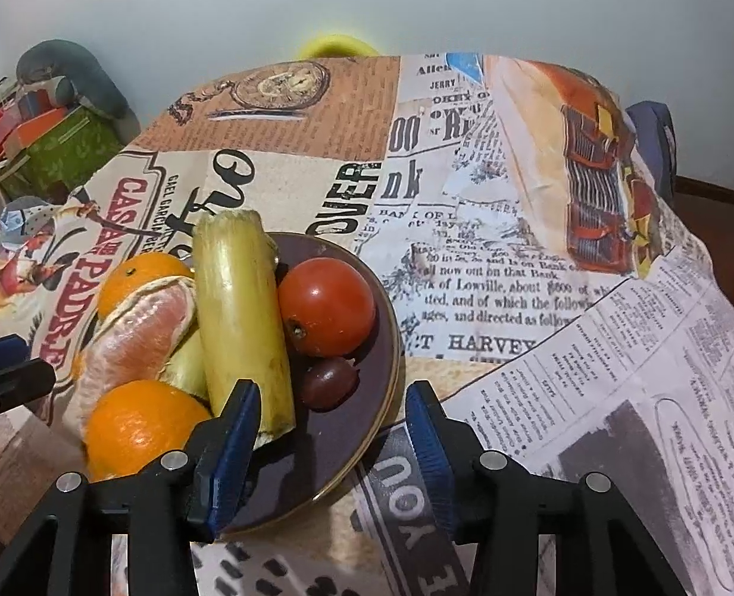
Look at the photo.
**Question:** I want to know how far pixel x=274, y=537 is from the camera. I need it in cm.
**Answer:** 13.3

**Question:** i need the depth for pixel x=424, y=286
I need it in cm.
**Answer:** 21.9

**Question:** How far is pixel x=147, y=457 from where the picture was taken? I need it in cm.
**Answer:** 10.2

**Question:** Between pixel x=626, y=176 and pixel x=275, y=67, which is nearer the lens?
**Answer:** pixel x=626, y=176

